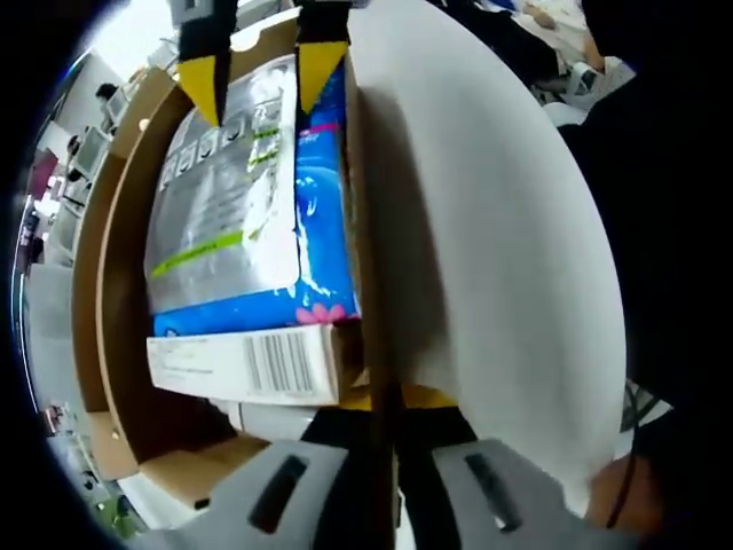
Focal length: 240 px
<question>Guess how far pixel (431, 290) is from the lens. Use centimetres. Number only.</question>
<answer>13.8</answer>
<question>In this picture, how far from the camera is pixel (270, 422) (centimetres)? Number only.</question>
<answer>10.7</answer>
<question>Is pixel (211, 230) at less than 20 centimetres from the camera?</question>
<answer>yes</answer>
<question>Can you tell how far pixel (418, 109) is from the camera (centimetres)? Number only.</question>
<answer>16.0</answer>
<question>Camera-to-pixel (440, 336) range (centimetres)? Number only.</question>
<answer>13.3</answer>
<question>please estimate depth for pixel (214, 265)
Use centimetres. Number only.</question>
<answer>9.0</answer>
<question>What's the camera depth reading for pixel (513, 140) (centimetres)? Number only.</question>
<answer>14.8</answer>
